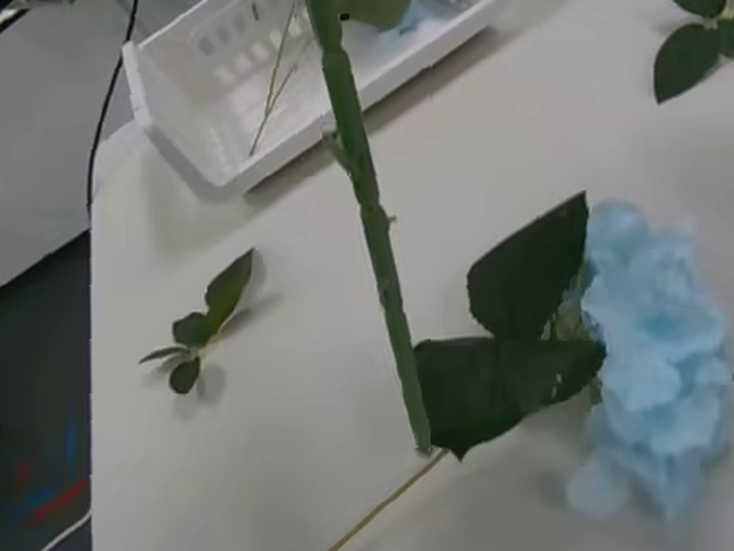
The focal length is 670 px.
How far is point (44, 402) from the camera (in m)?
1.942
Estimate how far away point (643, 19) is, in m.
0.562
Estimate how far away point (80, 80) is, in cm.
211.6
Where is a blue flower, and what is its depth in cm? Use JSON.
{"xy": [665, 377], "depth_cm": 28.0}
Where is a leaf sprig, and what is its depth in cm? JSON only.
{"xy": [724, 26], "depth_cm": 49.4}
